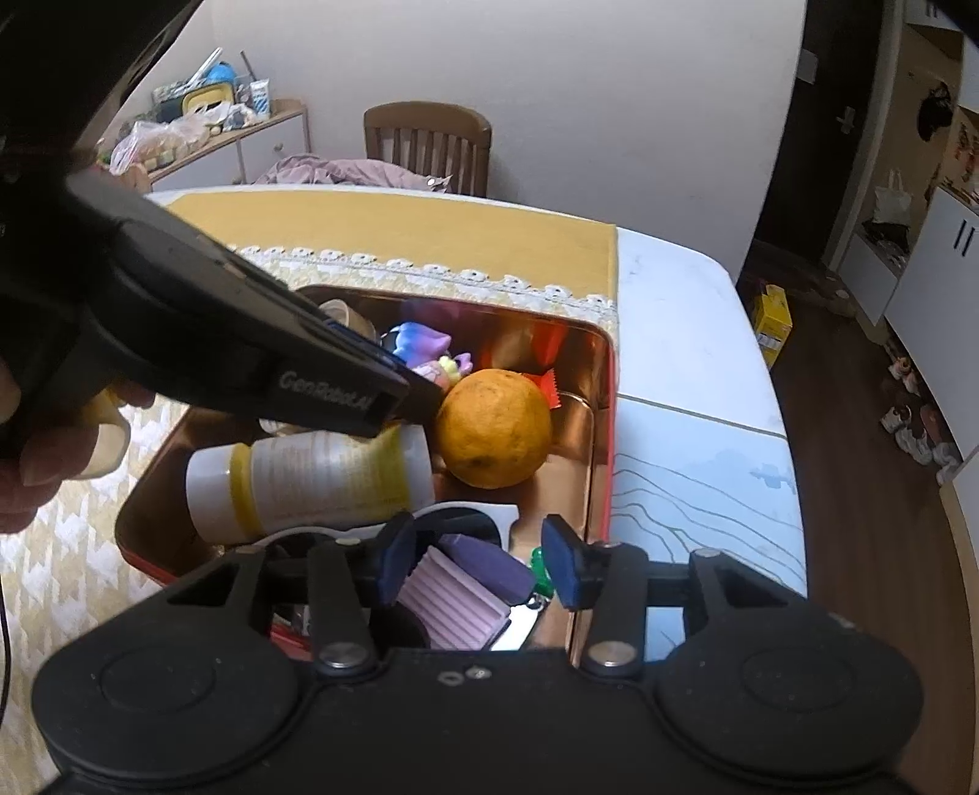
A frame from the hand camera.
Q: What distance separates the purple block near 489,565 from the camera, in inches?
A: 6.5 in.
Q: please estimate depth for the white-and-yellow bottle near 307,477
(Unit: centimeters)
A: 17.1 cm.
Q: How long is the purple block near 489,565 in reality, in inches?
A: 1.5 in.
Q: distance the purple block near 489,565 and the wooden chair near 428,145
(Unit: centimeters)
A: 115.3 cm.
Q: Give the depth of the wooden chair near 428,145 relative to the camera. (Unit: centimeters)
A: 102.1 cm.
